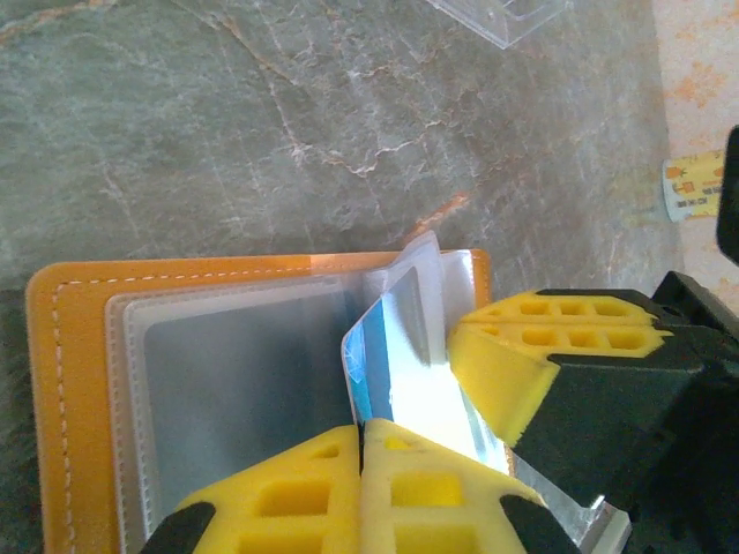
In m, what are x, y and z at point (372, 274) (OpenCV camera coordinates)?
(0.003, -0.001, 0.137)

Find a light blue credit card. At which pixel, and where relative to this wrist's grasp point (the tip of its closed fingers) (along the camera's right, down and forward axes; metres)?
[398,375], offset (0.009, -0.006, 0.042)

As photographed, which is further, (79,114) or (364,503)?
(79,114)

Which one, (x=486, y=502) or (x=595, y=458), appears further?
(x=595, y=458)

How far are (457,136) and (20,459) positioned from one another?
0.175m

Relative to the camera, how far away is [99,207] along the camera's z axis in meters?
0.089

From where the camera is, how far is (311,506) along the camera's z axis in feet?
0.232

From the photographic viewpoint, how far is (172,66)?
102 mm

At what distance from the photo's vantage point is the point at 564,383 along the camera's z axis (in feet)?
0.418

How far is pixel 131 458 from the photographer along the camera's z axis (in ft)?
0.287

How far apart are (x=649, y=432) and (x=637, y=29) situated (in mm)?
520

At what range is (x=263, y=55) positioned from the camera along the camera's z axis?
4.75 inches

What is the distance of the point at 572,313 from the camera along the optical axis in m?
0.159

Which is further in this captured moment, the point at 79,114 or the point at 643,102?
the point at 643,102

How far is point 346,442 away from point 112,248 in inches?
2.33

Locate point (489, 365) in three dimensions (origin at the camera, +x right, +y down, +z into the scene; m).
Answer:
(0.039, 0.028, 0.143)

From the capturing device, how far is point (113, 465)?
8.5 cm

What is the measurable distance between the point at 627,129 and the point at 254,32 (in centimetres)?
40.3
